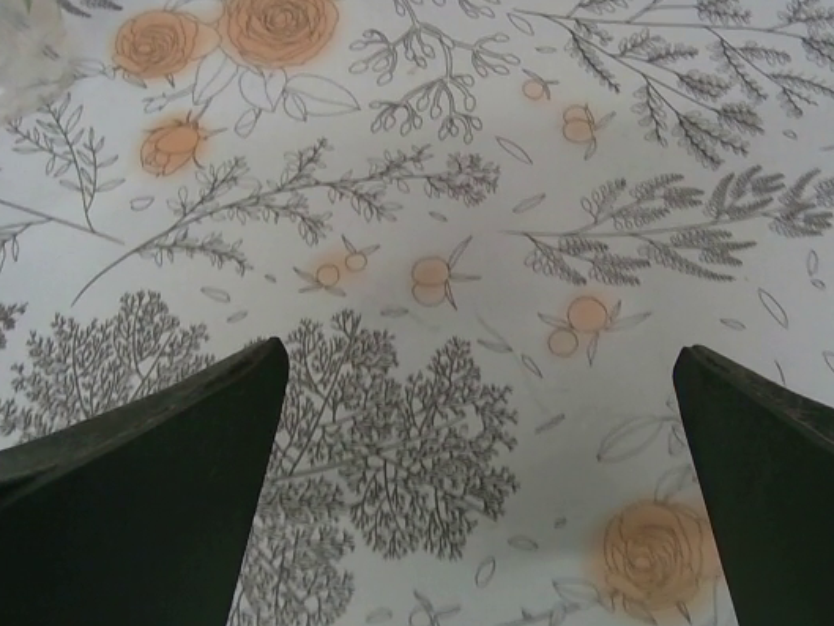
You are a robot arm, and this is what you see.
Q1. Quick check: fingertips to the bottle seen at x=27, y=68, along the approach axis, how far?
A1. 0.084 metres.

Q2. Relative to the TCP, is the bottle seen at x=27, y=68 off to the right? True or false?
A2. False.

